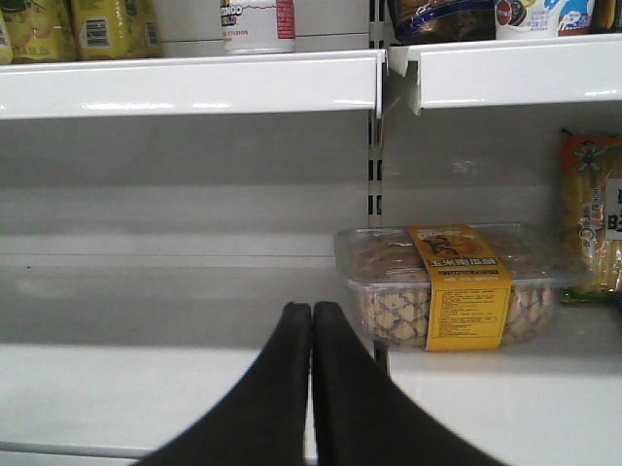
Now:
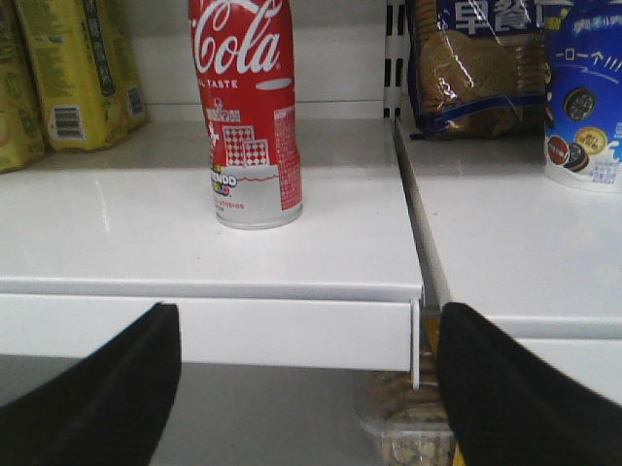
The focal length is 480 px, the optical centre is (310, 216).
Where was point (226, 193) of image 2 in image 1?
[234, 23]
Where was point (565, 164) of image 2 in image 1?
[509, 22]
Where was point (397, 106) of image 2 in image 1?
[380, 38]
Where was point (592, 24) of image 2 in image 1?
out of view
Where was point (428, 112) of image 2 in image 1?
[405, 20]
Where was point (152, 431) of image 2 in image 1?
on the gripper
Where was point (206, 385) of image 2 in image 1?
[210, 299]
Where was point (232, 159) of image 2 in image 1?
out of view
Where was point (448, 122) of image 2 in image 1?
[421, 25]
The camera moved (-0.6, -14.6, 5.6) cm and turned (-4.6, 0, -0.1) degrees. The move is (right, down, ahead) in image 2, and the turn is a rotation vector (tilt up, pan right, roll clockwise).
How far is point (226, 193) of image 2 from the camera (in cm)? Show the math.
Same point in image 1: (234, 23)
Lens distortion: small
Without the rotation = (234, 23) rotated by (4.6, 0, 0.1) degrees = (232, -24)
Parallax in y = -24 − 193 = -217 px
Pixels from centre = -24 − 216 = -240 px
Depth = (focal length × move down − pixels from centre × move ahead) / parallax = (480 × (-14.6) − (-240) × 5.6) / (-217) = (-7008 − (-1344)) / (-217) = -5664 / (-217) = 26.1 cm
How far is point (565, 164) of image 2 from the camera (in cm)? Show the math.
Same point in image 1: (509, 22)
Lens distortion: small
Without the rotation = (509, 22) rotated by (4.6, 0, 0.1) degrees = (517, -24)
Parallax in y = -24 − 164 = -188 px
Pixels from centre = -24 − 216 = -240 px
Depth = (focal length × move down − pixels from centre × move ahead) / parallax = (480 × (-14.6) − (-240) × 5.6) / (-188) = (-7008 − (-1344)) / (-188) = -5664 / (-188) = 30.1 cm
